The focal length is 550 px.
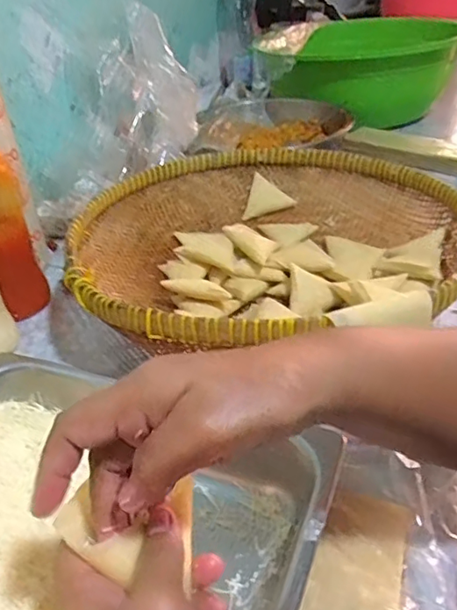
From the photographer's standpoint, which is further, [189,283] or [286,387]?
[189,283]

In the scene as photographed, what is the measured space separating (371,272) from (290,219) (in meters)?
0.20

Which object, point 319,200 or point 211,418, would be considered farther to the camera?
point 319,200

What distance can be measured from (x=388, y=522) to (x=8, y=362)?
1.108 ft

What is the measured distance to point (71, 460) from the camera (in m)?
0.24

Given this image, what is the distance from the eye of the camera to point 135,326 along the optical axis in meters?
0.47

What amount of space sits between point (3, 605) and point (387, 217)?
0.60m

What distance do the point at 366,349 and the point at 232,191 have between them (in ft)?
1.90

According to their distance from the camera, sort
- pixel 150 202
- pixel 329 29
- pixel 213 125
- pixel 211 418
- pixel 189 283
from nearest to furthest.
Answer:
pixel 211 418 → pixel 189 283 → pixel 150 202 → pixel 213 125 → pixel 329 29

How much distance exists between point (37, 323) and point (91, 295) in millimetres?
189

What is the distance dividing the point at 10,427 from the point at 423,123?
3.654 feet

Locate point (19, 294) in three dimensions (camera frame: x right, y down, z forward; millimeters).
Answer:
(-248, -12, 645)

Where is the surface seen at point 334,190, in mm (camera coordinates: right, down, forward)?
(147, -158, 775)

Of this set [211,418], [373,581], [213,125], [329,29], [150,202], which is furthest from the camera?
[329,29]

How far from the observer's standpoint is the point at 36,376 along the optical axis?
476 mm

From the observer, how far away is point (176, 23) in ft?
4.14

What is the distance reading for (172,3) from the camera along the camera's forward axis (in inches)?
48.59

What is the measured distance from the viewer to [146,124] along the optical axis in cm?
77.2

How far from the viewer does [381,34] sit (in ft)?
4.20

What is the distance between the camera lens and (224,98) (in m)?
1.27

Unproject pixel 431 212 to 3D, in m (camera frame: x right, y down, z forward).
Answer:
(0.242, -0.110, 0.672)

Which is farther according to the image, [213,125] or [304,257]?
[213,125]

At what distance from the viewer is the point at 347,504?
15.37 inches
